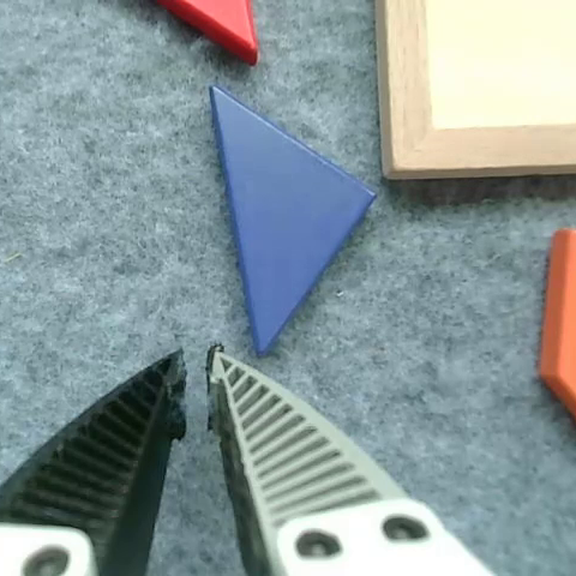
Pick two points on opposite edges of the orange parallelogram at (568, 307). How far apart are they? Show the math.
True size ≈ 4.1 cm
Edge pixels: (568, 229), (568, 409)
Apparent size = 409 − 229 = 180 px
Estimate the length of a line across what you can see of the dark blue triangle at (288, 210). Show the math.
True size ≈ 3.3 cm
Edge pixels: (231, 221), (374, 195)
Apparent size = √((374 − 231)² + (221 − 195)²) = 145 px
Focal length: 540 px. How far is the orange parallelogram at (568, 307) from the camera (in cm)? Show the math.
Distance = focal length × true size ÷ apparent size = 540 × 4.1 ÷ 180 = 12.3 cm
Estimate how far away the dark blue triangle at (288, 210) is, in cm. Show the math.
Distance = focal length × true size ÷ apparent size = 540 × 3.3 ÷ 145 = 12.3 cm
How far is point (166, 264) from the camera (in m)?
0.135
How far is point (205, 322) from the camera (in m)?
0.134
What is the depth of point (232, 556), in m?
0.130
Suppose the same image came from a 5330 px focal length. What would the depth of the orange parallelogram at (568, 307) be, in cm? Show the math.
Distance = focal length × true size ÷ apparent size = 5330 × 4.1 ÷ 180 = 121.4 cm
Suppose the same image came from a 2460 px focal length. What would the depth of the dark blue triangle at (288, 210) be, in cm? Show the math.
Distance = focal length × true size ÷ apparent size = 2460 × 3.3 ÷ 145 = 56.0 cm
